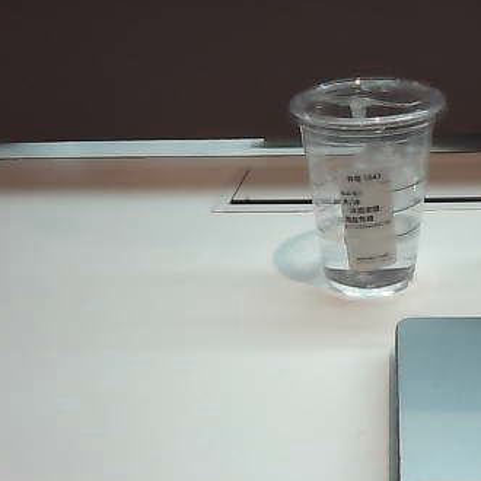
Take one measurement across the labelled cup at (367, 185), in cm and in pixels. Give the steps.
Physical size: about 14.1 cm
Edge pixels: (367, 77), (367, 296)
Size in the image = 296 - 77 = 219 px
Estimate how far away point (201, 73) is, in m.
0.657
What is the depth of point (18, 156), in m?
0.762
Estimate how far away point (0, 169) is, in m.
0.731
